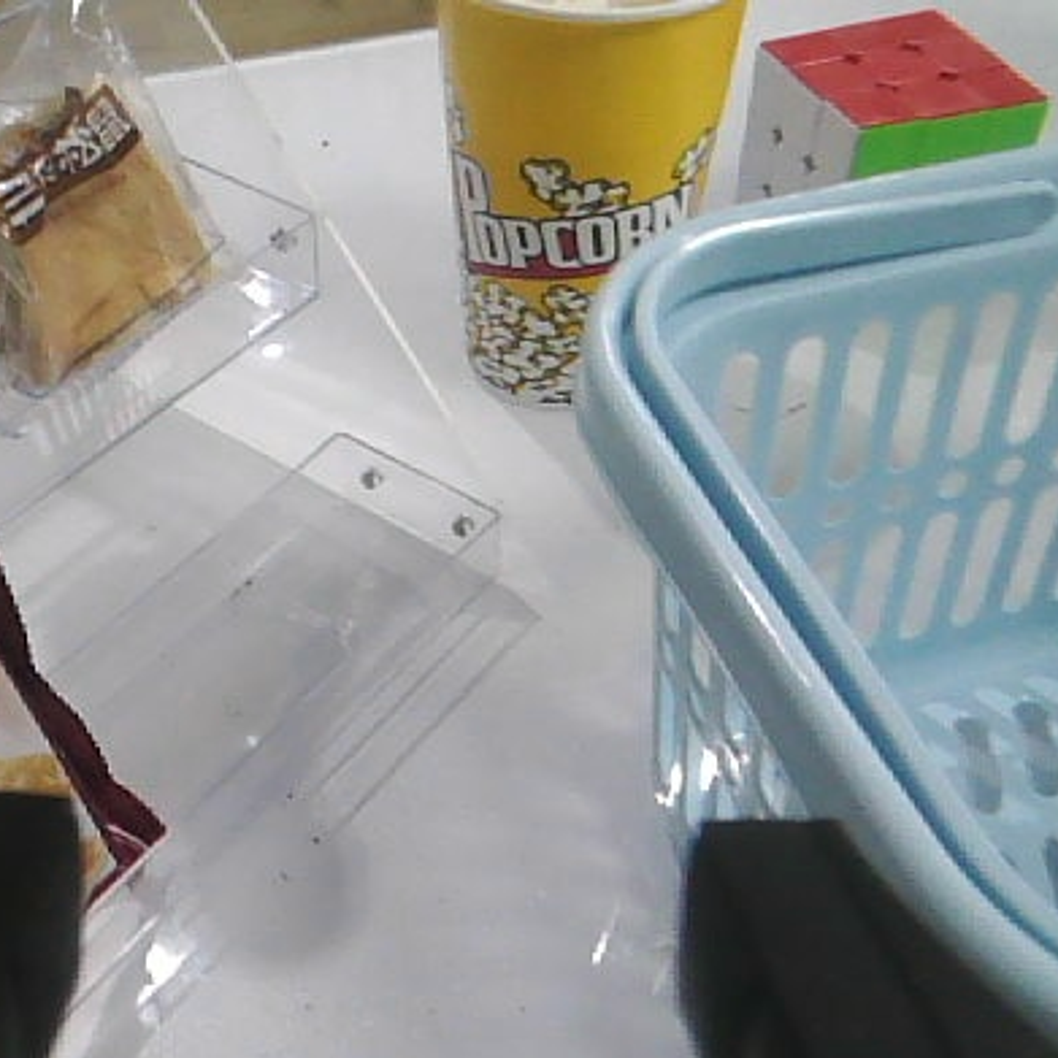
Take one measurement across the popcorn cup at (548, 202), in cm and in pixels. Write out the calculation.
True size ≈ 9.3 cm
Opposite edges: (455, 202), (699, 202)
Size in pixels = 699 − 455 = 244 px
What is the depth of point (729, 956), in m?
0.099
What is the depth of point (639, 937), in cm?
39.9
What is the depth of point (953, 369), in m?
0.366
